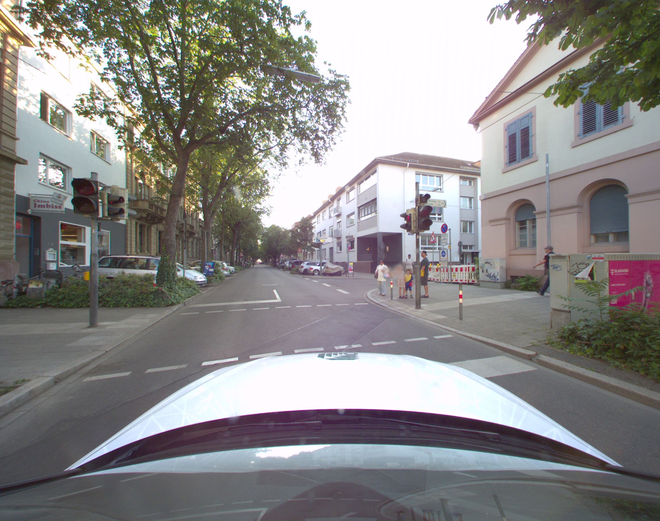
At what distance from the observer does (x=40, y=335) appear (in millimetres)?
4840

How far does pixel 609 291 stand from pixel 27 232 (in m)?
19.8

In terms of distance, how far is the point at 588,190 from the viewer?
8.80 metres

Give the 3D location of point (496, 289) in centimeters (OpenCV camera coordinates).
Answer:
(712, 134, 1088)

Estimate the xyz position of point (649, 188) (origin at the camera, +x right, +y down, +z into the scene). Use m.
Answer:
(9.27, -2.04, 7.26)

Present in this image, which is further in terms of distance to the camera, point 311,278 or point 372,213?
point 372,213

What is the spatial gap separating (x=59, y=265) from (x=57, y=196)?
3.47 meters

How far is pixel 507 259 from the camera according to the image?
1149cm

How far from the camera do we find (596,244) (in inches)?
346

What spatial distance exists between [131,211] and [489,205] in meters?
14.3

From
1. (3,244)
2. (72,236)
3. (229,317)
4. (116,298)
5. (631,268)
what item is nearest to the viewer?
(631,268)

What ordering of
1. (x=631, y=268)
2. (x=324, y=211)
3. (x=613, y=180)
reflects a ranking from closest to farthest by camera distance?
(x=631, y=268) < (x=613, y=180) < (x=324, y=211)

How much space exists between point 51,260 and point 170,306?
27.8 ft

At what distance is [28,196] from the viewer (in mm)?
10203

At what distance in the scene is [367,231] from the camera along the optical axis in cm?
2567

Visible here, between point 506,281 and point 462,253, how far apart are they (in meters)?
16.5

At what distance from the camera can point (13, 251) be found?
9.35m

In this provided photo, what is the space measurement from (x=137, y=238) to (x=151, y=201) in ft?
44.0

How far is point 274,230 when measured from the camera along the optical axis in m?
62.6

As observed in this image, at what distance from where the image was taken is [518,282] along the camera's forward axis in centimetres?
1102

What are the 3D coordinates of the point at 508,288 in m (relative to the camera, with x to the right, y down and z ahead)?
(7.90, 1.31, 11.20)

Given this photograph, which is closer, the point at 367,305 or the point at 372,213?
the point at 367,305

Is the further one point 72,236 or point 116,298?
point 72,236
